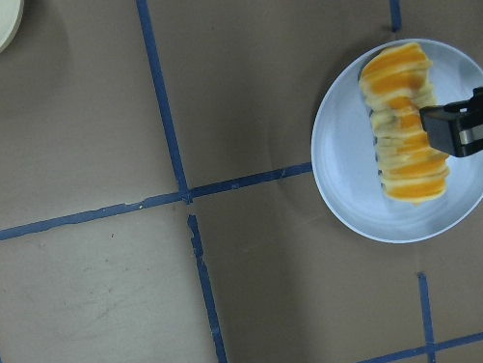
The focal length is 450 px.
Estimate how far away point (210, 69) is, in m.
0.44
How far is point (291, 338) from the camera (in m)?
0.51
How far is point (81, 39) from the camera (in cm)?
42.8
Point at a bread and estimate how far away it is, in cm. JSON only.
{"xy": [404, 126], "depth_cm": 42.3}
